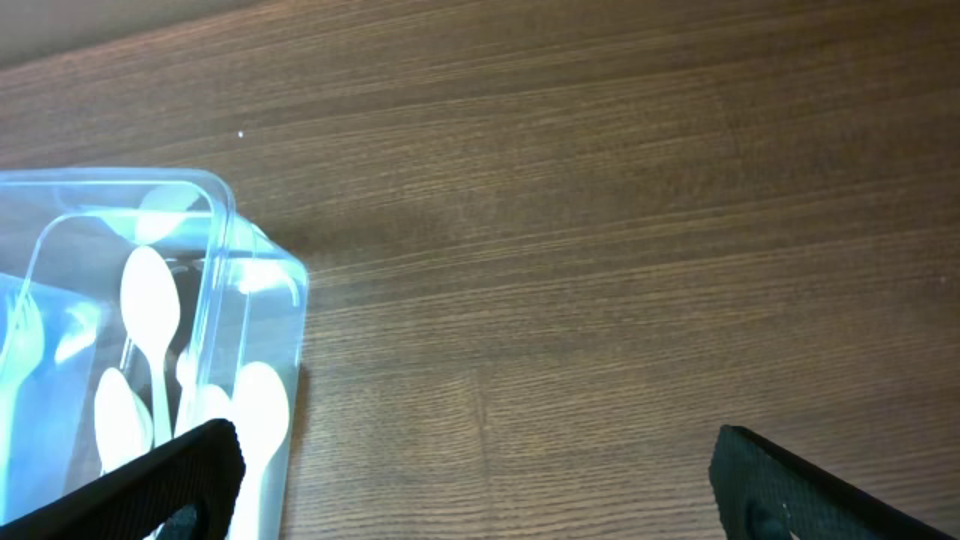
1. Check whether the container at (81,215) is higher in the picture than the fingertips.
Yes.
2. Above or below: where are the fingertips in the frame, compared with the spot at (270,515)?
The fingertips appear above the spot at (270,515) in the frame.
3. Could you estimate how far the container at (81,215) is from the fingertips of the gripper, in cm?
Close to 25.6 centimetres.
